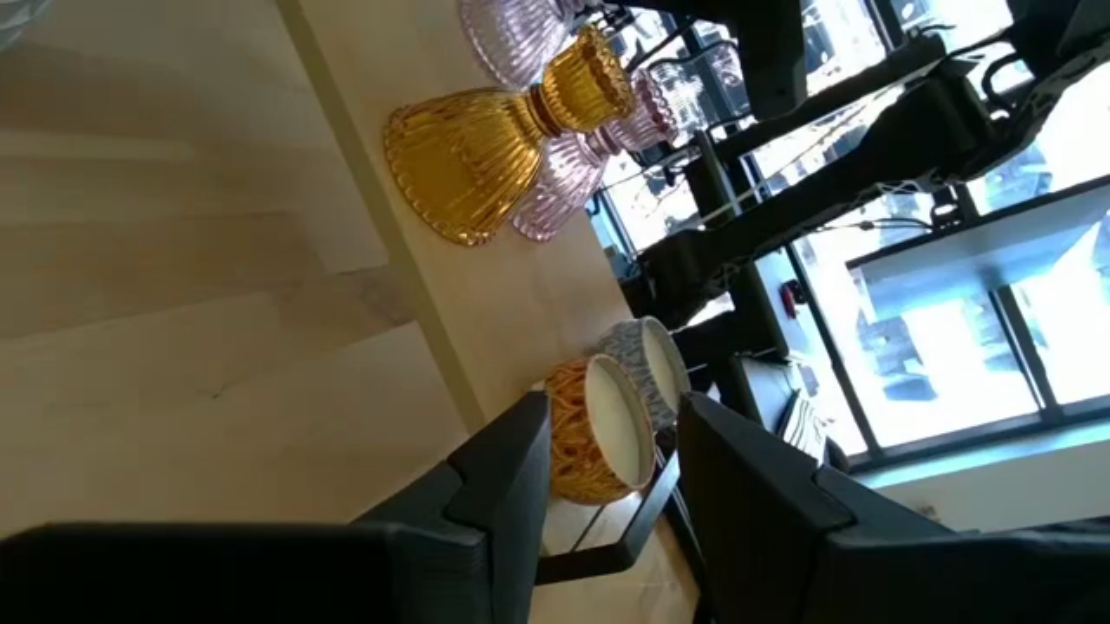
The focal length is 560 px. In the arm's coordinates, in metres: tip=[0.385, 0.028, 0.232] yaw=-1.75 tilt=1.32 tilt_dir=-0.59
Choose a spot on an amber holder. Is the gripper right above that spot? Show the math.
Amber holder: pixel (469, 148)
Going straight down, the gripper lands at: (41, 606)
Error right in the image ≈ -0.001 m
Error up in the image ≈ 0.149 m
Image right, in the arm's axes = (cos(yaw), sin(yaw)) = (cos(-1.75), sin(-1.75)) = (-0.178, -0.984)
Image up, in the arm's axes = (-sin(yaw), cos(yaw)) = (0.984, -0.178)
Move = error right × image right + error up × image up = -0.001 × (-0.178, -0.984) + 0.149 × (0.984, -0.178) = (0.147, -0.026) m
Goal = tip + move = (0.385, 0.028) + (0.147, -0.026) = (0.532, 0.002) m
Length of the move = √(0.147² + (-0.026)²) = 0.149 m
Lined up (within 0.02 m)? 0.149 ≥ 0.02, so no
